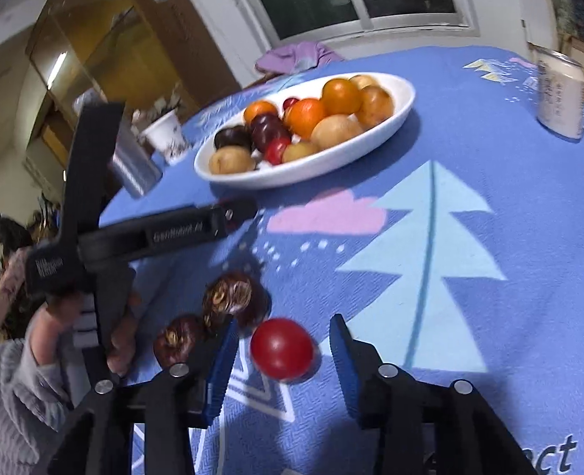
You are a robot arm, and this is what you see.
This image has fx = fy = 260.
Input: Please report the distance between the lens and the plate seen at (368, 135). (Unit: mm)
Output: 171
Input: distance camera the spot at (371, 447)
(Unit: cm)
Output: 8.2
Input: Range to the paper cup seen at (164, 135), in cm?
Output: 38.6
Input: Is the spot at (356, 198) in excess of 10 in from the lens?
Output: no
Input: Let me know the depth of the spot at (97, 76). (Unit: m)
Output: 1.120
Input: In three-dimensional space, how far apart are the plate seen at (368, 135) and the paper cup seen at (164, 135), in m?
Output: 0.361
